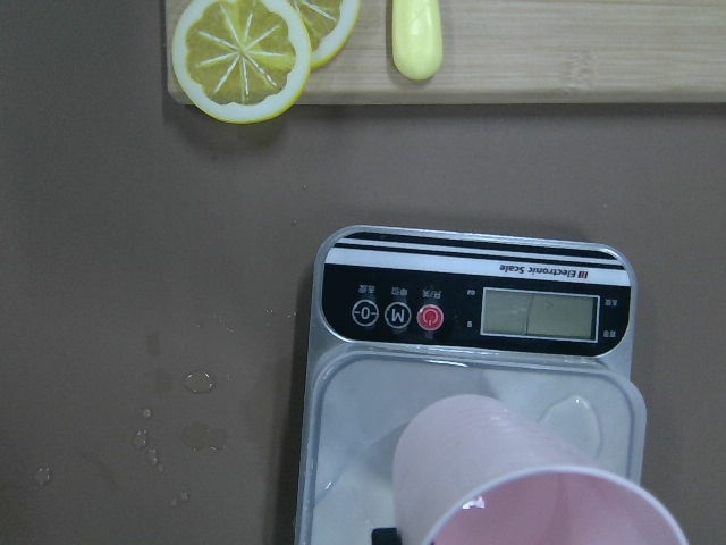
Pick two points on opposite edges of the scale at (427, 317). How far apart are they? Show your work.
Real size ≈ 14.4 cm
Edge pixels: (307, 383), (643, 407)
Apparent size = sqrt((643 - 307)^2 + (407 - 383)^2) = 337 px
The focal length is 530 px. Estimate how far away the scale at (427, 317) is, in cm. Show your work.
Depth = focal length * real size / apparent size = 530 * 14.4 / 337 = 22.6 cm
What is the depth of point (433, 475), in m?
0.163
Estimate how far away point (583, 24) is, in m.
0.243
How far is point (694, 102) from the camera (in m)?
0.264
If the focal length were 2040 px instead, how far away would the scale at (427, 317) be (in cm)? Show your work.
Depth = focal length * real size / apparent size = 2040 * 14.4 / 337 = 87.2 cm
